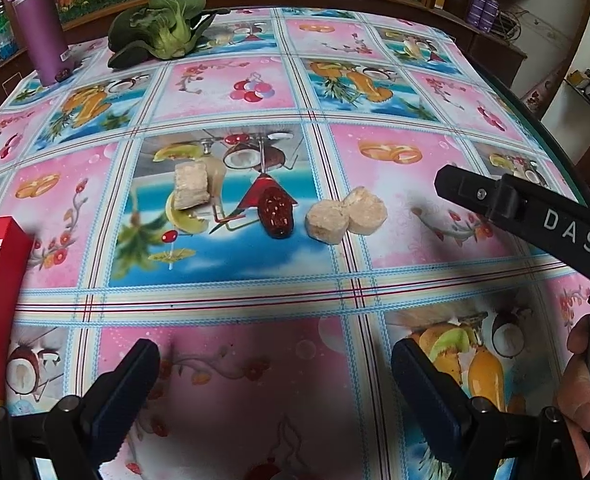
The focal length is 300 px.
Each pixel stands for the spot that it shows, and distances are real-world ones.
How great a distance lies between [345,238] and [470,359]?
99 millimetres

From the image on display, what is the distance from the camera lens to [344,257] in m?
0.16

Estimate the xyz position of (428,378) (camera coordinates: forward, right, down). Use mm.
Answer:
(80, 44, 43)

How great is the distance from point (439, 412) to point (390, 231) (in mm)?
115

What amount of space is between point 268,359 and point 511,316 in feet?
0.50

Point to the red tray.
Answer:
(0, 314)

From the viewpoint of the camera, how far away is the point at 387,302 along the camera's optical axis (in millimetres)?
143

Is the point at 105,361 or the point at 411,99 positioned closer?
the point at 105,361

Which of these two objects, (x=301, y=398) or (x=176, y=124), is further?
(x=176, y=124)

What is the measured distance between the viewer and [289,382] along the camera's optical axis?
11.8 centimetres

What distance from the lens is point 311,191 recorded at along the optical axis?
0.18 m

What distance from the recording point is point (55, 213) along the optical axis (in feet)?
0.51

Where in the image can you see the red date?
[275,210]

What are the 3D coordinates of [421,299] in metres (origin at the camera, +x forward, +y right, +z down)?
(0.146, 0.068, 0.031)

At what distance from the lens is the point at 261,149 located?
19.6 cm

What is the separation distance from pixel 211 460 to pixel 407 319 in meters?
0.12

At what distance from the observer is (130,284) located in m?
0.14

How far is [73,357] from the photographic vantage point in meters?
0.11

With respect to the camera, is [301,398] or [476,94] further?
[476,94]
